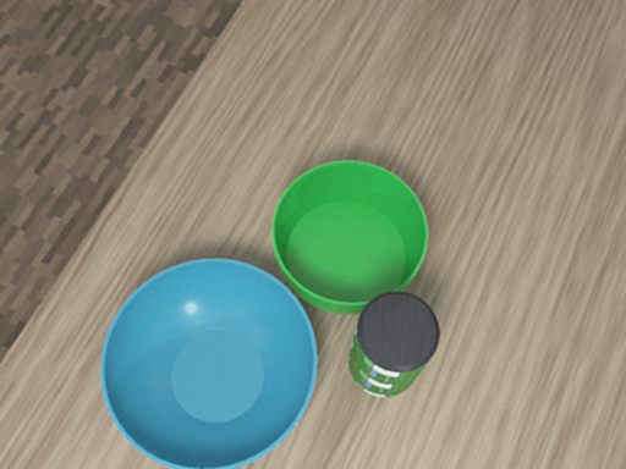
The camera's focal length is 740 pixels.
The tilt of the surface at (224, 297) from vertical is 44°.
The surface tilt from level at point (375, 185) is 83°.
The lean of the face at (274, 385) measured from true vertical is 54°.
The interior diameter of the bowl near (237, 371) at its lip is 17.6 centimeters.
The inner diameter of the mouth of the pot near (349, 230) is 13.7 centimeters.
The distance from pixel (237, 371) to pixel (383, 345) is 17.1 centimeters.
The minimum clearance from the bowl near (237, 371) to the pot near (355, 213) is 0.8 centimeters.
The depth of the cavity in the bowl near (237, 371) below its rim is 6.6 centimeters.
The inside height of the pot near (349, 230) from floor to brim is 6.5 centimeters.
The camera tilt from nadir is 22°.
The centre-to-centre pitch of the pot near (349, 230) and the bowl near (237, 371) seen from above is 16.9 centimeters.
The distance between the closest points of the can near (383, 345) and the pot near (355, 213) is 0.7 centimeters.
